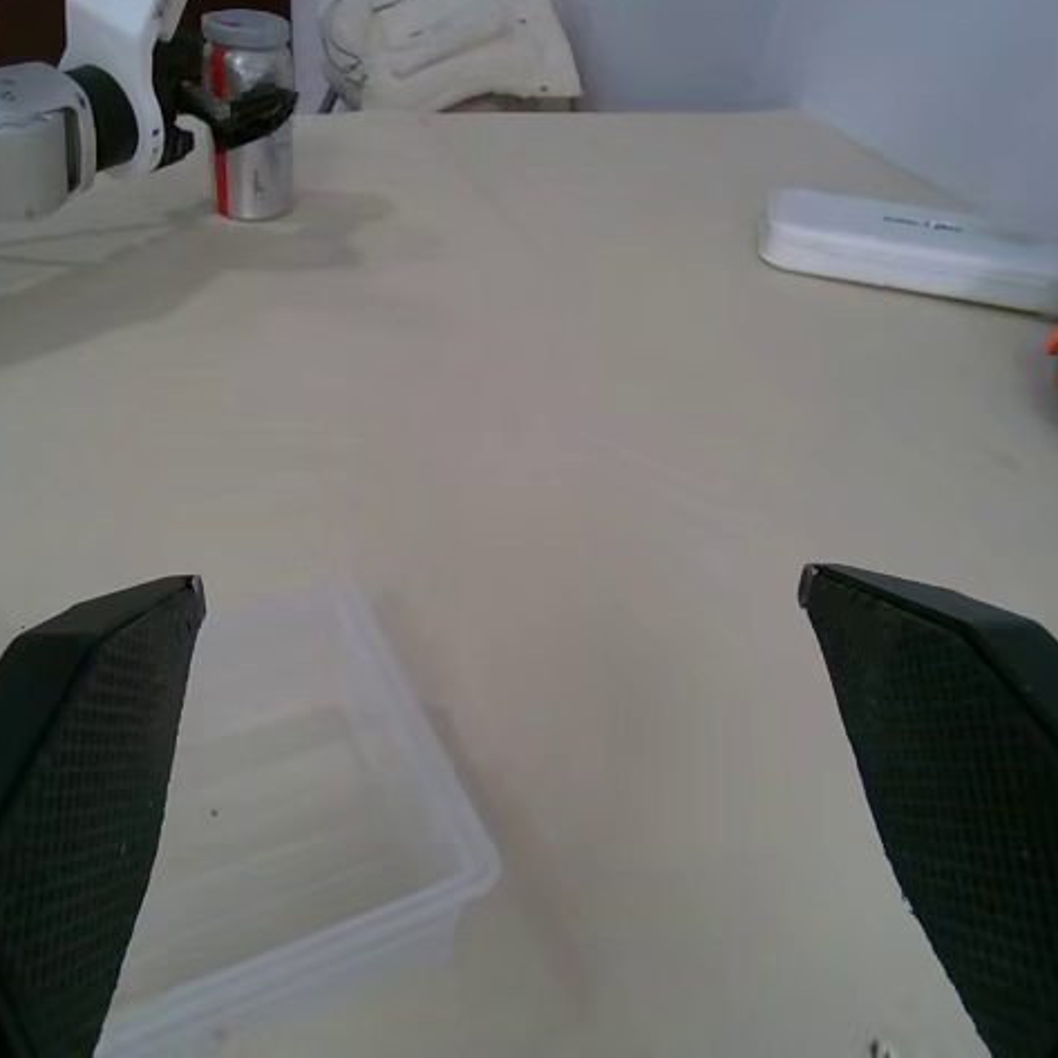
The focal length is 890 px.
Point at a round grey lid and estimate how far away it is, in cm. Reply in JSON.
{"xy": [222, 27], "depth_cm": 47.5}
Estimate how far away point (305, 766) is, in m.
0.26
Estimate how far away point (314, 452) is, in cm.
37.2
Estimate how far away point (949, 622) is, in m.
0.08
